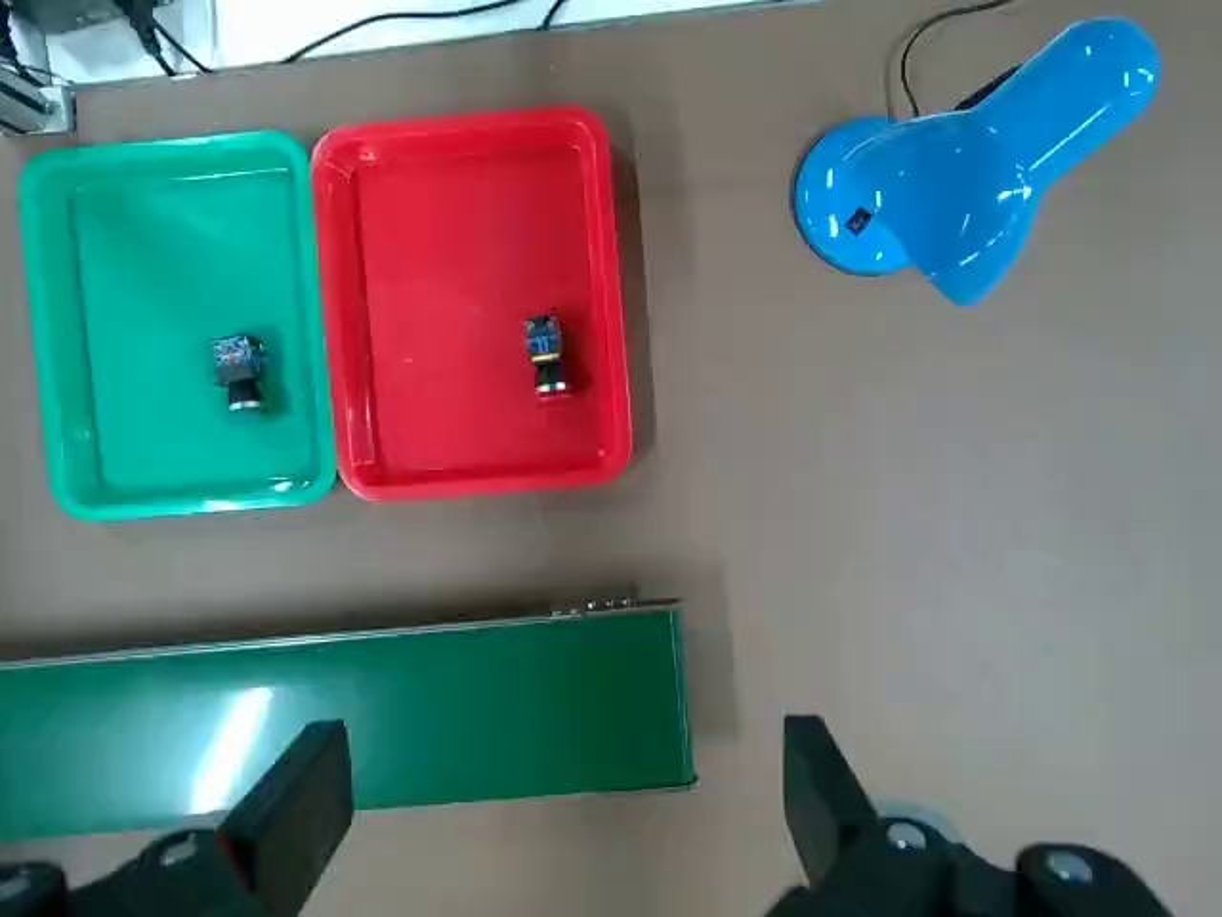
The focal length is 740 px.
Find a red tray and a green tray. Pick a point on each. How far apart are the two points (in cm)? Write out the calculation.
Red tray: at (464, 228), depth ≈ 67.4 cm
Green tray: at (167, 247), depth ≈ 68.0 cm
Gap in the image plane ≈ 27.8 cm
Depth gap = 68.0 - 67.4 = 0.6 cm
Distance = √(gap in the image plane² + depth gap²) = √(27.8² + 0.6²) = 27.8 cm
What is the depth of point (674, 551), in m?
0.684
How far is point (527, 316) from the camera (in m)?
0.675
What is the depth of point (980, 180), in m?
0.364
